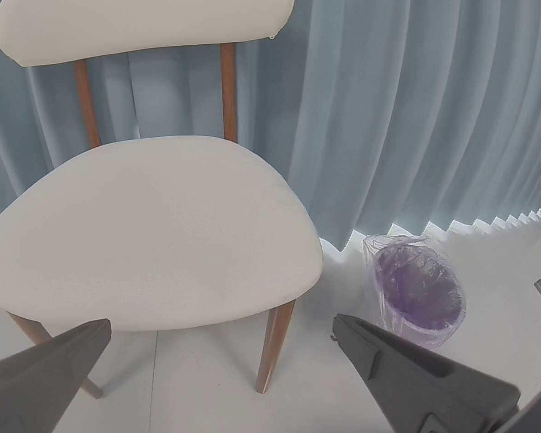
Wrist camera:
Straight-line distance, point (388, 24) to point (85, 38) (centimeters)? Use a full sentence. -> Point (388, 24) and point (85, 38) sit about 59.3 cm from each other.
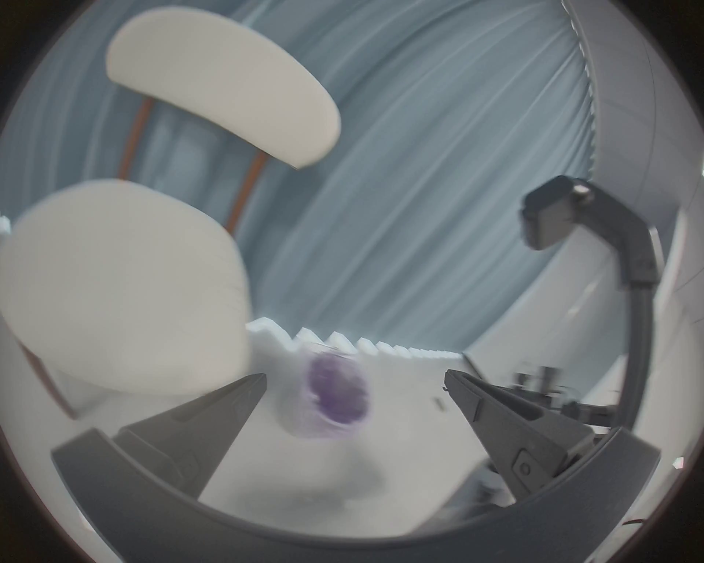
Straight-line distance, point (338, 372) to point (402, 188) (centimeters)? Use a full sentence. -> Point (338, 372) and point (402, 188) sit about 59.2 cm from each other.
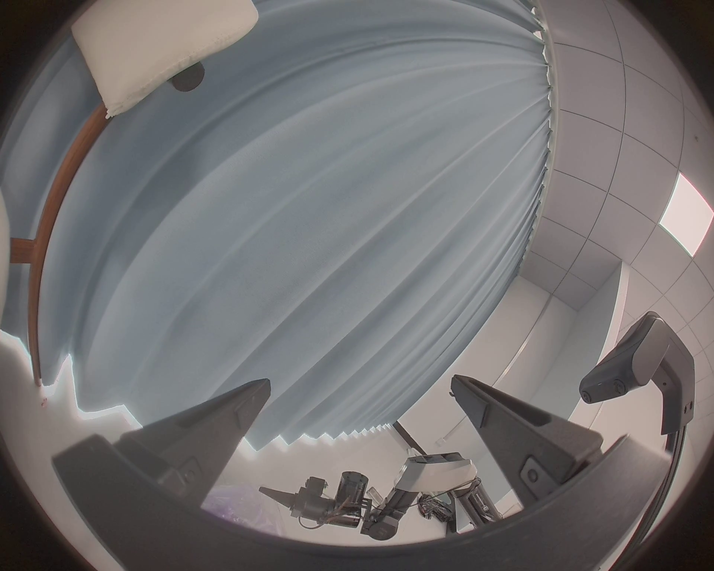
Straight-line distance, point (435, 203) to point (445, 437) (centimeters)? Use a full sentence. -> Point (435, 203) and point (445, 437) sit about 248.3 cm from each other.
